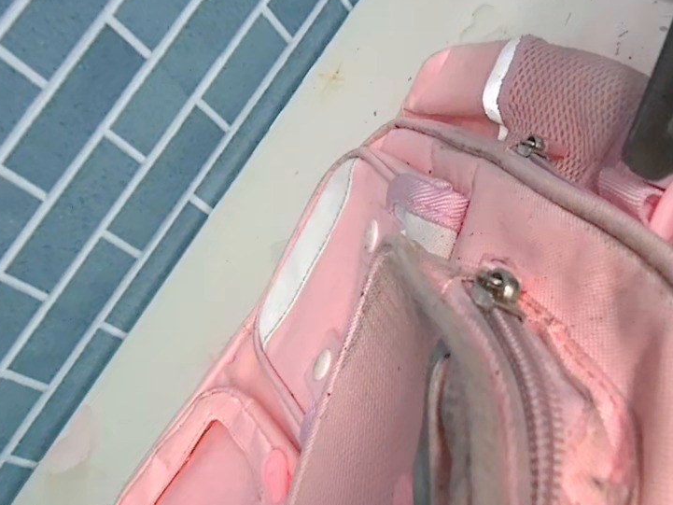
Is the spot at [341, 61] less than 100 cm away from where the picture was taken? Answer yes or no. yes
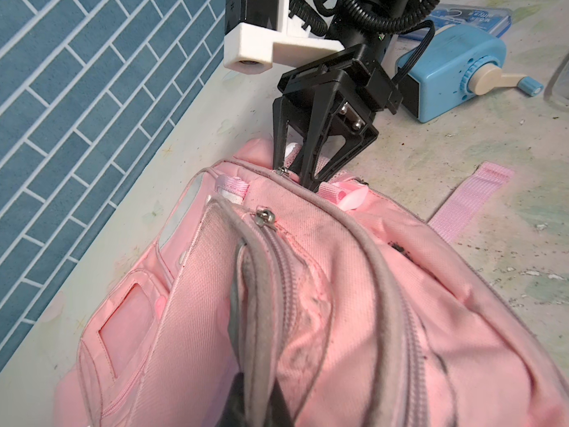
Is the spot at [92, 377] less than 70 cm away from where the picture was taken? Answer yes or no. yes
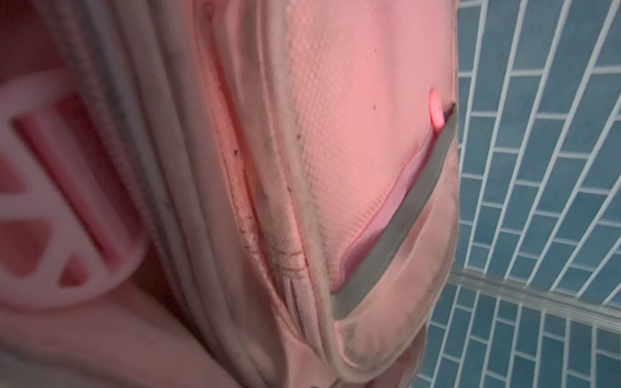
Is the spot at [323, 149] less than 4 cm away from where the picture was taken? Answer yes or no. no
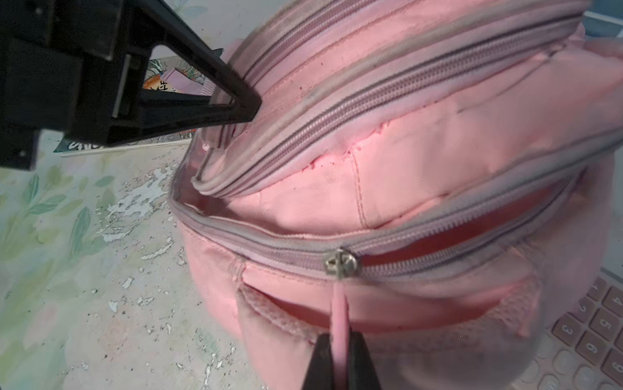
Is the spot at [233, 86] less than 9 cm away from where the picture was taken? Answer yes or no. no
